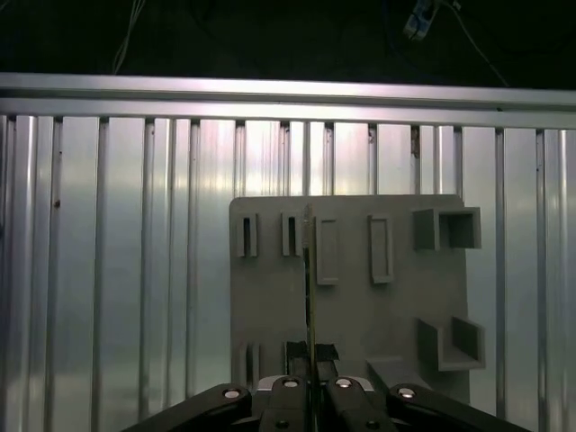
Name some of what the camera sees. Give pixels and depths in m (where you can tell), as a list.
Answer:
- ram [308, 269]
- grey holder tray [360, 316]: 0.307 m

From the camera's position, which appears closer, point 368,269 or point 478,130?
point 368,269

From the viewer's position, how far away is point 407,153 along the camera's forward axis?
1.059ft

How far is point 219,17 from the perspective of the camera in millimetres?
1140

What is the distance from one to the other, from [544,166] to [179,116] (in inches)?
13.41

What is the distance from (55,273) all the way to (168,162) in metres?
0.136

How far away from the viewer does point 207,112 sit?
31.7 cm

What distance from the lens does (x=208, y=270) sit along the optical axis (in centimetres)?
31.1

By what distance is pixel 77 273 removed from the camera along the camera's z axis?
30.6 cm

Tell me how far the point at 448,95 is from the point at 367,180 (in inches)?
4.32

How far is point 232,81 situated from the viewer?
31.9 centimetres

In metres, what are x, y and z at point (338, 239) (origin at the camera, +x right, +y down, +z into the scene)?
(0.045, 0.016, 0.308)

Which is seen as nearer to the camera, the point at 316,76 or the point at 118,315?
the point at 118,315

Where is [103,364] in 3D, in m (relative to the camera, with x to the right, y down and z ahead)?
(-0.157, 0.124, 0.304)

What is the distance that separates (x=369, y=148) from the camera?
327 mm

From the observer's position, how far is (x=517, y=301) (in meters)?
0.323

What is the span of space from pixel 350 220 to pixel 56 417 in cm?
30.3

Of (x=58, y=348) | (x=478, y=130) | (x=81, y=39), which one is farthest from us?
(x=81, y=39)
